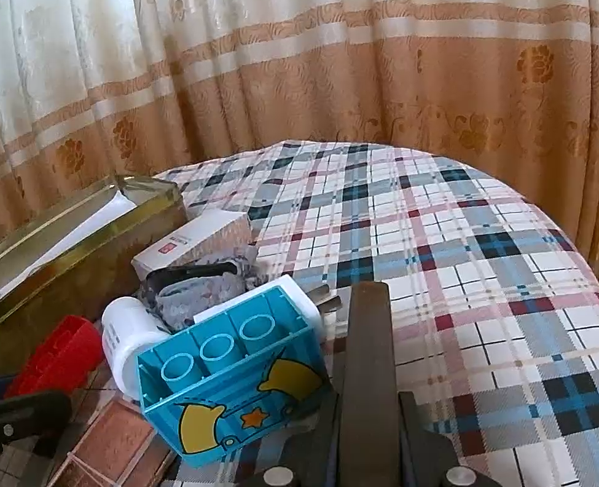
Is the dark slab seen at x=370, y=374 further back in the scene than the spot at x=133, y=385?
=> no
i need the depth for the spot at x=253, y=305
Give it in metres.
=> Roughly 0.14 metres from the viewpoint.
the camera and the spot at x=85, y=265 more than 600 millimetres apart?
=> no
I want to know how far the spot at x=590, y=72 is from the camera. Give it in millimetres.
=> That's 456 millimetres.
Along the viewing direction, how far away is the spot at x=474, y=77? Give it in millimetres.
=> The camera is 577 millimetres from the spot at x=474, y=77.
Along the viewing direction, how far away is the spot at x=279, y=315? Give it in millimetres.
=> The camera is 140 millimetres from the spot at x=279, y=315.
